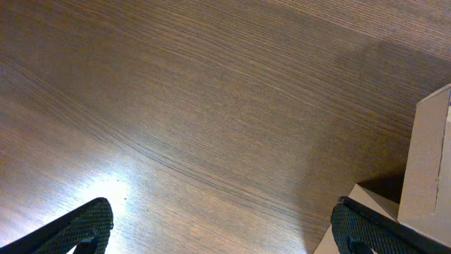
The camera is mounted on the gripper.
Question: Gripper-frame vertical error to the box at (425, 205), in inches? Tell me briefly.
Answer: It's 2.7 in down in the gripper's frame.

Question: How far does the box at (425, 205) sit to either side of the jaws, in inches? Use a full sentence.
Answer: Taken left-right from the claw, the box at (425, 205) is located 6.5 in to the right.

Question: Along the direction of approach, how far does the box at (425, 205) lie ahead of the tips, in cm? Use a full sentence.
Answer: The forward distance from the fingertips along the tool axis to the box at (425, 205) is 7.0 cm.

